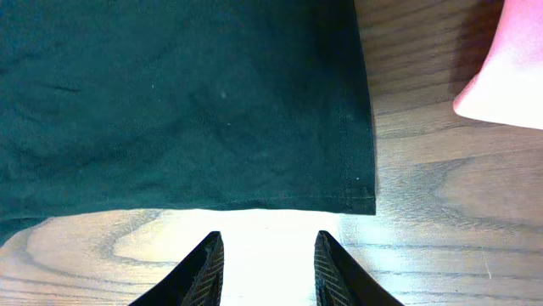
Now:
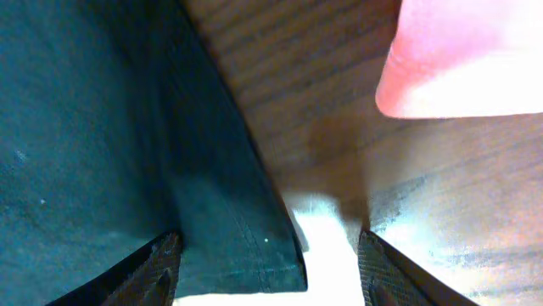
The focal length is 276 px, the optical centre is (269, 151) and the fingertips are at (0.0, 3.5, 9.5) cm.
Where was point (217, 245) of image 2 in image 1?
[323, 177]
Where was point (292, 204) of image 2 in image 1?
[379, 159]
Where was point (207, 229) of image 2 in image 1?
[322, 164]
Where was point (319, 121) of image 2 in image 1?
[412, 110]
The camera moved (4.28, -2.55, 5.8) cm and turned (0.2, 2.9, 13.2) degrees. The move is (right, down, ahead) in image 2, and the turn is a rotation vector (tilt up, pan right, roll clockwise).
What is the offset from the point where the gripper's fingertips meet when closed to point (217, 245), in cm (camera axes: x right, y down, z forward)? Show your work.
In image 1: (323, 177)
Lens distortion: small
Corrected for the turn = (323, 177) rotated by (-0.2, -2.9, -13.2) degrees = (313, 166)
Disparity in x = 313 - 217 = 96 px
Pixels from centre = 313 - 269 = 44 px
Depth = (focal length * move right - pixels from centre * move ahead) / disparity = (276 * 4.28 - 44 * 5.8) / 96 = (1181.28 - 255.2) / 96 = 926.08 / 96 = 9.6 cm
Right of the camera = (x - centre x) * depth / focal length = (217 - 269) * 9.6 / 276 = -1.8 cm
Down from the camera = (y - centre y) * depth / focal length = (245 - 151) * 9.6 / 276 = 3.3 cm
Offset = (right, down, depth) - fingertips = (-1.8, 3.3, 9.6) - (0.0, 3.5, 9.5) = (-1.8, -0.2, 0.1) cm
Would the fingertips close on that exact spot? yes
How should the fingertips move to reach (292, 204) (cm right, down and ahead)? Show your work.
In image 1: (379, 159)
Lens distortion: small
Corrected for the turn = (379, 159) rotated by (-0.2, -2.9, -13.2) degrees = (362, 137)
Disparity in x = 362 - 292 = 70 px
Pixels from centre = 362 - 269 = 93 px
Depth = (focal length * move right - pixels from centre * move ahead) / disparity = (276 * 4.28 - 93 * 5.8) / 70 = (1181.28 - 539.4) / 70 = 641.88 / 70 = 9.2 cm
Right of the camera = (x - centre x) * depth / focal length = (292 - 269) * 9.2 / 276 = 0.8 cm
Down from the camera = (y - centre y) * depth / focal length = (204 - 151) * 9.2 / 276 = 1.8 cm
Offset = (right, down, depth) - fingertips = (0.8, 1.8, 9.2) - (0.0, 3.5, 9.5) = (0.8, -1.7, -0.3) cm
Would the fingertips close on that exact spot? maybe
